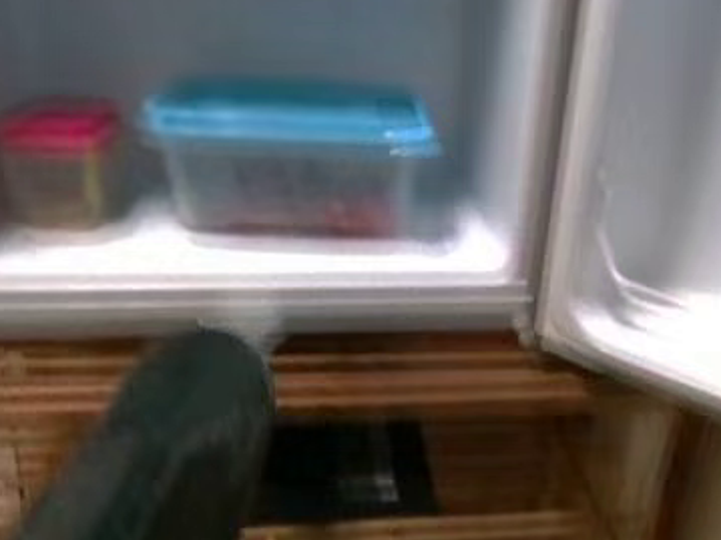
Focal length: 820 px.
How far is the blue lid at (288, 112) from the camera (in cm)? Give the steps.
Real size ≈ 18.2 cm
Endpoints: (148, 102), (430, 124)
Size in the image = sqrt((430 - 148)^2 + (124 - 102)^2) = 283 px
Depth = focal length * real size / size in the image = 820 * 18.2 / 283 = 52.7 cm
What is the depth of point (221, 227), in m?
0.54
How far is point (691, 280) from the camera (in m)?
0.43
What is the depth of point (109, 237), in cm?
53.3
